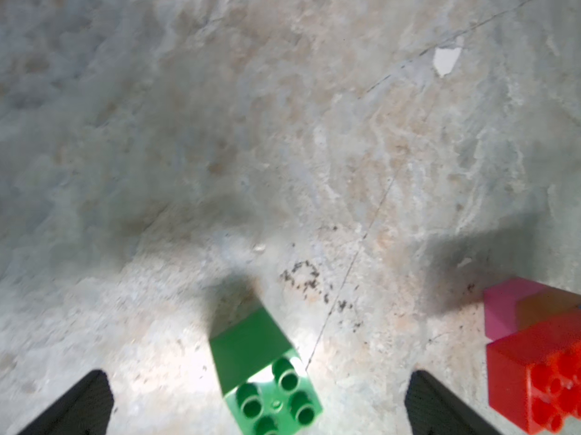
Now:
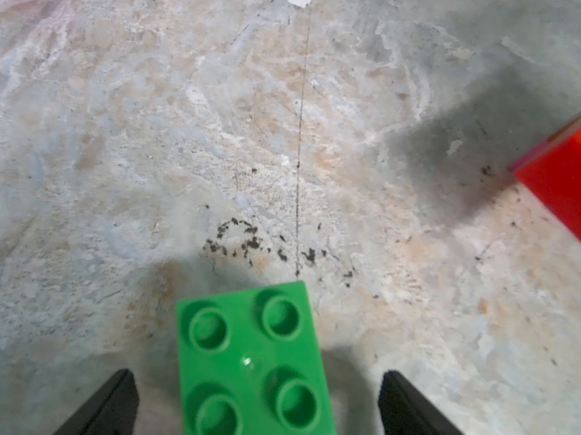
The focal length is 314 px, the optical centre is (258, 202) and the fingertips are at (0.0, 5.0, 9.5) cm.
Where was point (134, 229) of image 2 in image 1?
[239, 243]
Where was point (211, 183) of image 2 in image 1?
[302, 226]
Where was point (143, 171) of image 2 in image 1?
[258, 196]
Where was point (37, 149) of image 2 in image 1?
[180, 137]
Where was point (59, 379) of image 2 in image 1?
[167, 330]
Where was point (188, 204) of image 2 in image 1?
[281, 237]
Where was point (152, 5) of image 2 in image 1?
[319, 1]
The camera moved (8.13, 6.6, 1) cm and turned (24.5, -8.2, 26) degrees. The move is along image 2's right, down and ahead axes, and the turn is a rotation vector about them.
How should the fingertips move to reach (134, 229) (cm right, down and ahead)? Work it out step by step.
Match in image 1: (239, 243)
Lens distortion: small
With the camera's turn undone = (239, 243) rotated by (-24.5, 8.2, -26) degrees = (341, 388)
Parallax in x = 341 - 134 = 207 px
Pixels from centre = 341 - 258 = 83 px
Depth = (focal length · move right - pixels from centre · move ahead) / parallax = (314 · 8.13 - 83 · 1) / 207 = (2552.82 - 83) / 207 = 2469.82 / 207 = 11.9 cm
Right of the camera = (x - centre x) · depth / focal length = (134 - 258) · 11.9 / 314 = -4.7 cm
Down from the camera = (y - centre y) · depth / focal length = (229 - 202) · 11.9 / 314 = 1.0 cm
From the fingertips = (right, down, depth) - fingertips = (-4.7, 1.0, 11.9) - (0.0, 5.0, 9.5) = (-4.7, -4.0, 2.4) cm
If I closed now, would that point be between the fingertips? no
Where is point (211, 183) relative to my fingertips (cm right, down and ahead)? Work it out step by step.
Match in image 1: (302, 226)
Lens distortion: small
With the camera's turn undone = (302, 226) rotated by (-24.5, 8.2, -26) degrees = (397, 335)
Parallax in x = 397 - 211 = 186 px
Pixels from centre = 397 - 258 = 139 px
Depth = (focal length · move right - pixels from centre · move ahead) / parallax = (314 · 8.13 - 139 · 1) / 186 = (2552.82 - 139) / 186 = 2413.82 / 186 = 13.0 cm
Right of the camera = (x - centre x) · depth / focal length = (211 - 258) · 13.0 / 314 = -1.9 cm
Down from the camera = (y - centre y) · depth / focal length = (183 - 202) · 13.0 / 314 = -0.8 cm
From the fingertips = (right, down, depth) - fingertips = (-1.9, -0.8, 13.0) - (0.0, 5.0, 9.5) = (-1.9, -5.8, 3.5) cm
If I closed now, would that point be between the fingertips? no
